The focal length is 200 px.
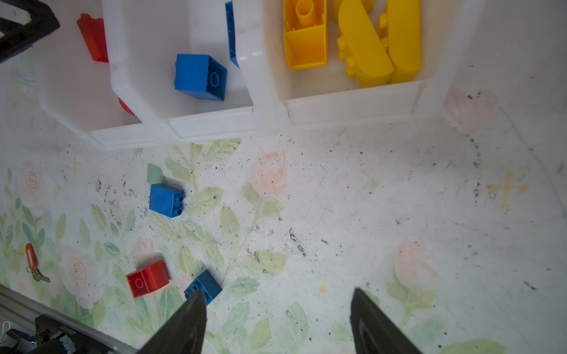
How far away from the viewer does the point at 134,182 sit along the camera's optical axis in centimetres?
28.9

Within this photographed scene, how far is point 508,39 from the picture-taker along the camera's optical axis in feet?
0.487

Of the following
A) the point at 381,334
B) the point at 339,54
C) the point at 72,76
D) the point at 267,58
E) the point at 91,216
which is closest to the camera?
the point at 381,334

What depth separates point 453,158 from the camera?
169mm

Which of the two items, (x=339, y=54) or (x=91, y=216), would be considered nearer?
(x=339, y=54)

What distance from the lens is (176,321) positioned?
73mm

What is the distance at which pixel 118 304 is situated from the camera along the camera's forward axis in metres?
0.331

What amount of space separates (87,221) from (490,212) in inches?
20.72

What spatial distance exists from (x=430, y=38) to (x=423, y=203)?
0.121 metres

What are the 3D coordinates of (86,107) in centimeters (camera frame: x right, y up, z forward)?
(-23.6, 8.7, 24.3)

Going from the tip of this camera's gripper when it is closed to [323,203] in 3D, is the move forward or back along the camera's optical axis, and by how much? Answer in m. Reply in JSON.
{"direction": "forward", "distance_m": 0.112}

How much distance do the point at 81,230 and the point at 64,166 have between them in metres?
0.106

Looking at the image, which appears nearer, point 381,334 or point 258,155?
point 381,334

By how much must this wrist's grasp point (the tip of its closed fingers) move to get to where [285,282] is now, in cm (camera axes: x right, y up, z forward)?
(0.7, -5.6, 13.5)

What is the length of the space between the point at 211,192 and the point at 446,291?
0.260 metres

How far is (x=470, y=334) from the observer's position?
0.178 metres

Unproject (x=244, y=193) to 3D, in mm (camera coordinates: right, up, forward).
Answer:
(-41, -11, 235)

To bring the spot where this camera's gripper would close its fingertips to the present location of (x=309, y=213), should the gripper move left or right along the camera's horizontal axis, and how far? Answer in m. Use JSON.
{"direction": "right", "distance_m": 0.032}

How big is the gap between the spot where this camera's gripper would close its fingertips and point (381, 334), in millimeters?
44

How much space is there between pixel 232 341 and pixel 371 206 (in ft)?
0.786

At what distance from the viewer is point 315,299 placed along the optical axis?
0.220m

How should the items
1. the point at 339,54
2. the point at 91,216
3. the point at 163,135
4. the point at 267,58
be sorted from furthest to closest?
the point at 91,216 > the point at 163,135 > the point at 339,54 > the point at 267,58

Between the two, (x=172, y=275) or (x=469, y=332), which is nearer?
(x=469, y=332)

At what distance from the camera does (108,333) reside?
352 millimetres

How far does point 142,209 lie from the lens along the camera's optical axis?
290 millimetres

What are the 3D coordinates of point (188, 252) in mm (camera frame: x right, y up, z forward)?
(-122, -88, 270)

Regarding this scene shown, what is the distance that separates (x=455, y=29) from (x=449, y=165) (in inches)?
4.09
